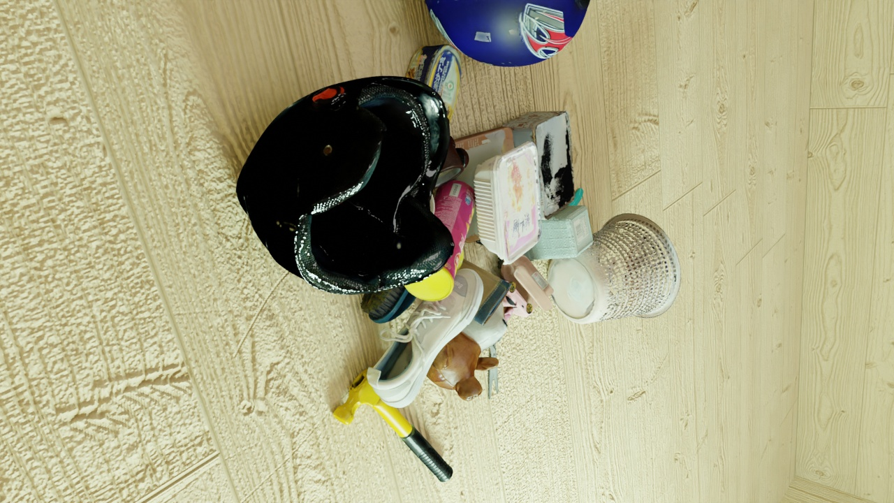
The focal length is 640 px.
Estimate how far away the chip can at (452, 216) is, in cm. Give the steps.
Edges: (463, 181), (424, 300)
Actual size across the line of sight ≈ 18.7 cm
Size in the image = √((463 - 424)² + (300 - 181)²) = 125 px
Distance = focal length × actual size / size in the image = 640 × 18.7 / 125 = 95.7 cm
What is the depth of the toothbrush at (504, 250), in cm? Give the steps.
Edges: (479, 242), (537, 240)
Actual size across the line of sight ≈ 10.7 cm
Size in the image = √((537 - 479)² + (242 - 240)²) = 58 px
Distance = focal length × actual size / size in the image = 640 × 10.7 / 58 = 118.1 cm
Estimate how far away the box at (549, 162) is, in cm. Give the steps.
Edges: (455, 177), (573, 177)
Actual size across the line of sight ≈ 20.6 cm
Size in the image = 573 - 455 = 118 px
Distance = focal length × actual size / size in the image = 640 × 20.6 / 118 = 111.7 cm
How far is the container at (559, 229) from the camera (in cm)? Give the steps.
Edges: (525, 254), (586, 207)
Actual size across the line of sight ≈ 14.5 cm
Size in the image = √((586 - 525)² + (254 - 207)²) = 77 px
Distance = focal length × actual size / size in the image = 640 × 14.5 / 77 = 120.5 cm
